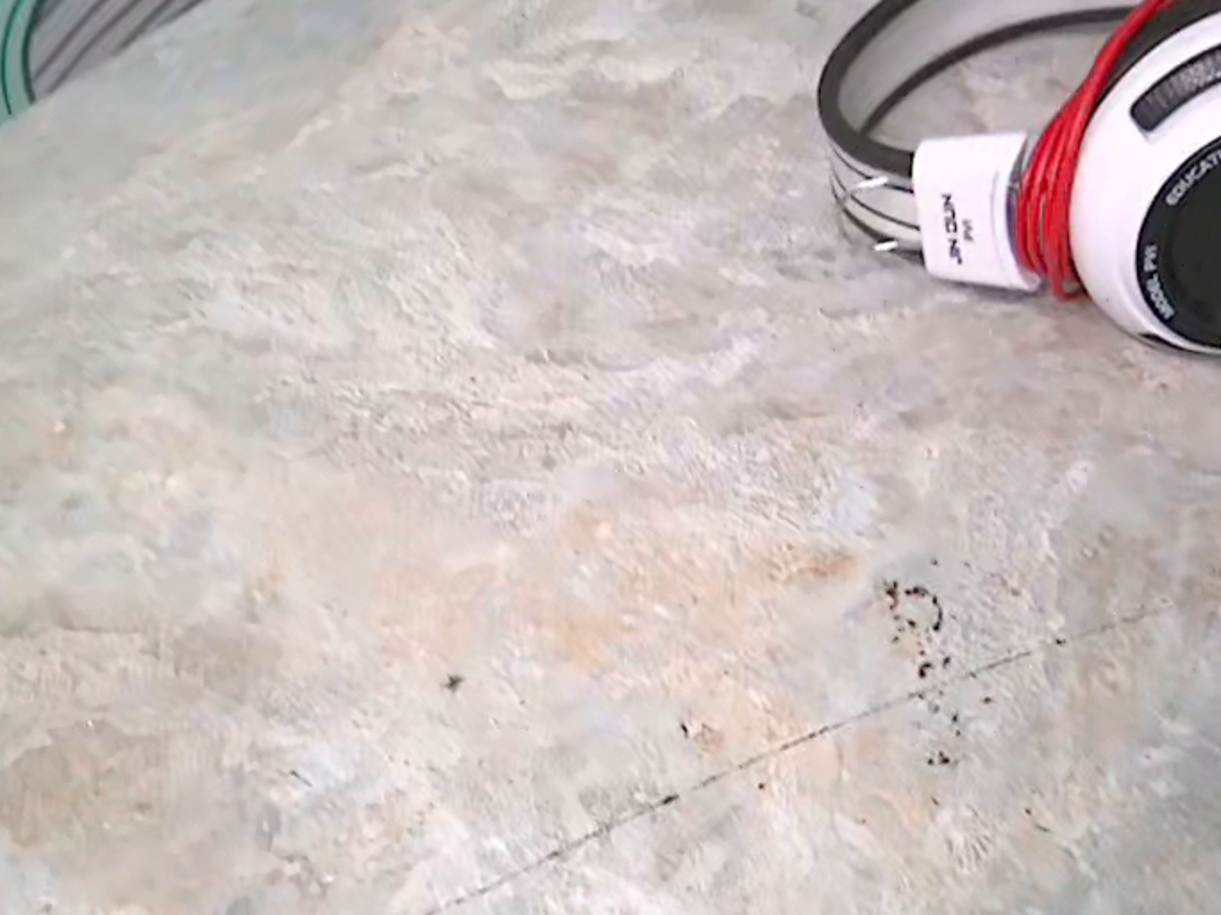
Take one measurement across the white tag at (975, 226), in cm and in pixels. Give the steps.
Physical span ≈ 4.3 cm
Opposite edges: (965, 136), (982, 285)
Span in the image = √((982 - 965)² + (285 - 136)²) = 150 px
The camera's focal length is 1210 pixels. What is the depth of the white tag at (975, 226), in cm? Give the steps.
Distance from the camera = focal length × physical span / span in the image = 1210 × 4.3 / 150 = 34.7 cm
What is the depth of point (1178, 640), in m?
0.33
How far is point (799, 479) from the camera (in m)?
0.38
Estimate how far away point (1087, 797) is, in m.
0.31
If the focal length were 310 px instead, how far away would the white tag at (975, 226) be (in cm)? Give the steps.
Distance from the camera = focal length × physical span / span in the image = 310 × 4.3 / 150 = 8.9 cm
